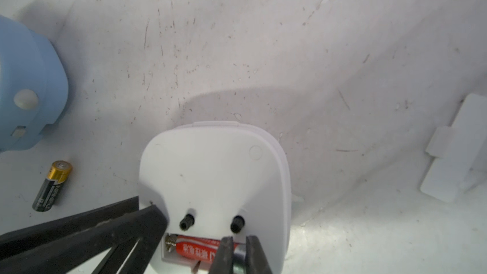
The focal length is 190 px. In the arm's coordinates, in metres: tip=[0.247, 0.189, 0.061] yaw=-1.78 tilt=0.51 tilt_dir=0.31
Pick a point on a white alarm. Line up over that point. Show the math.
White alarm: at (213, 177)
Where the gripper would land: (239, 245)
Gap right in the image ≈ -0.016 m
Gap up in the image ≈ 0.029 m
Image right, in the arm's axes = (cos(yaw), sin(yaw)) = (cos(-1.78), sin(-1.78)) = (-0.208, -0.978)
Image up, in the arm's axes = (-sin(yaw), cos(yaw)) = (0.978, -0.208)
Move = gap right × image right + gap up × image up = -0.016 × (-0.208, -0.978) + 0.029 × (0.978, -0.208) = (0.032, 0.010) m
New position = tip + move = (0.247, 0.189) + (0.032, 0.010) = (0.279, 0.199) m
Distance to move = √(0.032² + 0.010²) = 0.034 m
Lined up already (within 0.02 m)? 0.034 ≥ 0.02, so no
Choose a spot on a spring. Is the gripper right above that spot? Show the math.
Spring: at (170, 241)
Where the gripper would land: (239, 245)
Gap right in the image ≈ -0.046 m
Gap up in the image ≈ -0.010 m (measured in the arm's xy plane; from this camera angle, the point appears above the landing spot)
Image right, in the arm's axes = (cos(yaw), sin(yaw)) = (cos(-1.78), sin(-1.78)) = (-0.208, -0.978)
Image up, in the arm's axes = (-sin(yaw), cos(yaw)) = (0.978, -0.208)
Move = gap right × image right + gap up × image up = -0.046 × (-0.208, -0.978) + (-0.010) × (0.978, -0.208) = (0.000, 0.047) m
New position = tip + move = (0.247, 0.189) + (0.000, 0.047) = (0.247, 0.236) m
Distance to move = √(0.000² + 0.047²) = 0.047 m
Lined up (within 0.02 m)? 0.047 ≥ 0.02, so no
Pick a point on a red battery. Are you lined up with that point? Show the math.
Red battery: at (195, 250)
Where the gripper would land: (239, 245)
Gap right in the image ≈ -0.028 m
Gap up in the image ≈ -0.011 m
Image right, in the arm's axes = (cos(yaw), sin(yaw)) = (cos(-1.78), sin(-1.78)) = (-0.208, -0.978)
Image up, in the arm's axes = (-sin(yaw), cos(yaw)) = (0.978, -0.208)
Move = gap right × image right + gap up × image up = -0.028 × (-0.208, -0.978) + (-0.011) × (0.978, -0.208) = (-0.005, 0.030) m
New position = tip + move = (0.247, 0.189) + (-0.005, 0.030) = (0.242, 0.219) m
Distance to move = √((-0.005)² + 0.030²) = 0.030 m
Lined up (within 0.02 m)? 0.030 ≥ 0.02, so no
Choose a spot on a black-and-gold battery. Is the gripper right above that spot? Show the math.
Black-and-gold battery: at (52, 186)
Where the gripper would land: (239, 245)
Gap right in the image ≈ -0.183 m
Gap up in the image ≈ 0.006 m
Image right, in the arm's axes = (cos(yaw), sin(yaw)) = (cos(-1.78), sin(-1.78)) = (-0.208, -0.978)
Image up, in the arm's axes = (-sin(yaw), cos(yaw)) = (0.978, -0.208)
Move = gap right × image right + gap up × image up = -0.183 × (-0.208, -0.978) + 0.006 × (0.978, -0.208) = (0.044, 0.178) m
New position = tip + move = (0.247, 0.189) + (0.044, 0.178) = (0.291, 0.367) m
Distance to move = √(0.044² + 0.178²) = 0.183 m
Lined up (within 0.02 m)? 0.183 ≥ 0.02, so no
